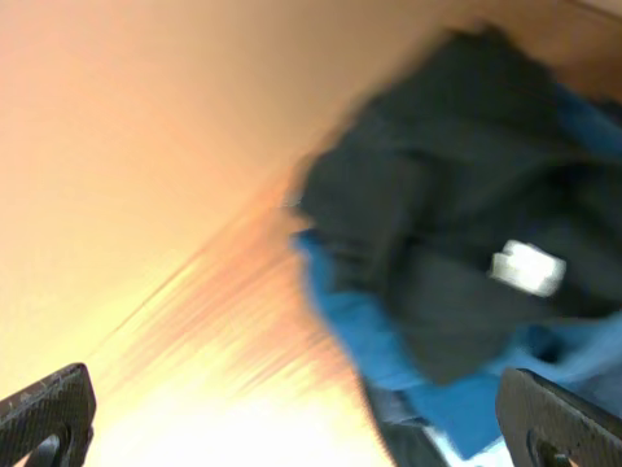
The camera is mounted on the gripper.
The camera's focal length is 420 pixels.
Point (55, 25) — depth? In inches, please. The depth of point (55, 25) is 14.2 in.
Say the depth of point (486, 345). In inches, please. Seen from the camera, point (486, 345) lies at a depth of 10.4 in.
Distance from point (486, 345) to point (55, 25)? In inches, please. The straight-line distance between point (55, 25) and point (486, 345) is 16.9 in.
